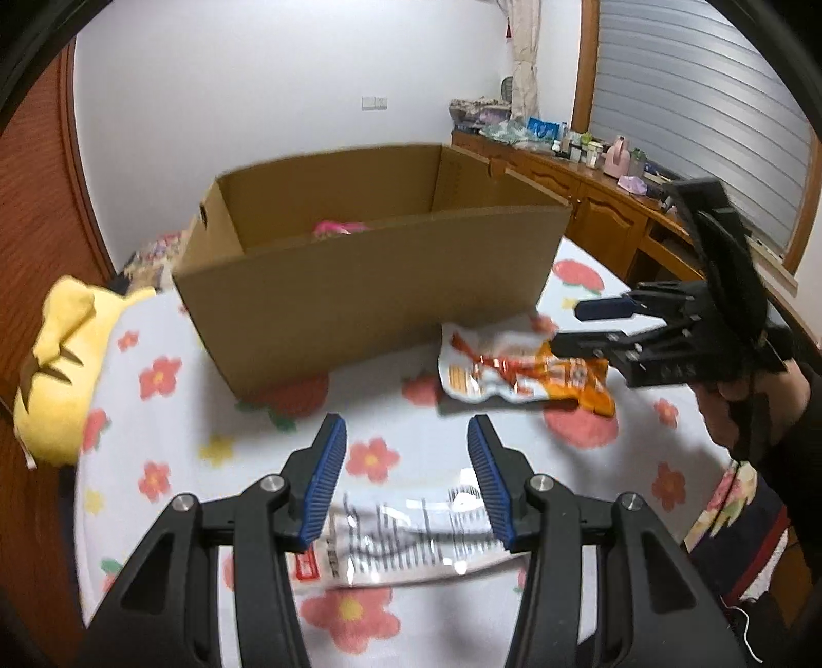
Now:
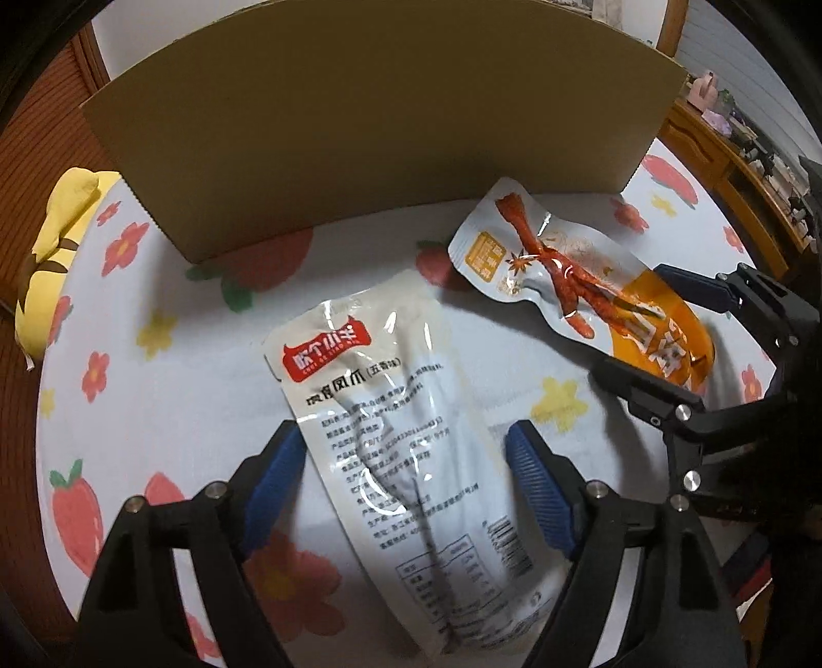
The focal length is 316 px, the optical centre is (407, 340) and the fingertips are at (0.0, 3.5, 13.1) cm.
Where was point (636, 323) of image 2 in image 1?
[552, 371]
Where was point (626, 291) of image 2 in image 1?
[538, 356]
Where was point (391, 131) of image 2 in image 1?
[381, 311]
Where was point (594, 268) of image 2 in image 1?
[516, 354]
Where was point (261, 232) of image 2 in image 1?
[292, 376]
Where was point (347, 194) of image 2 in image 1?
[352, 350]
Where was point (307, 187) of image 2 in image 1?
[327, 347]
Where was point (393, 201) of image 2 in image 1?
[382, 351]
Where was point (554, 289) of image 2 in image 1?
[502, 379]
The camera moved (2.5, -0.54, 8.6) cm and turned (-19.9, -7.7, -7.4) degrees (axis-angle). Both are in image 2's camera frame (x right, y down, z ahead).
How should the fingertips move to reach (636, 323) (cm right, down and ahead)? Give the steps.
In image 1: (552, 371)
Lens distortion: too large to triangulate
Depth by eye ≈ 12.2 cm
Right of the camera ≈ 11.0 cm
Down from the camera ≈ -0.8 cm
From the fingertips = (right, down, depth) - fingertips = (11.0, -0.8, 12.2) - (0.0, 3.5, 13.1) = (11.0, -4.3, -0.9) cm
Between the fingers? no
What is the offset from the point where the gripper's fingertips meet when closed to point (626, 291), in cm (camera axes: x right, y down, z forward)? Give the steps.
In image 1: (538, 356)
Lens distortion: too large to triangulate
Depth by eye ≈ 12.8 cm
Right of the camera ≈ 10.9 cm
Down from the camera ≈ -2.4 cm
From the fingertips = (right, down, depth) - fingertips = (10.9, -2.4, 12.8) - (0.0, 3.5, 13.1) = (10.9, -5.9, -0.3) cm
Between the fingers? no
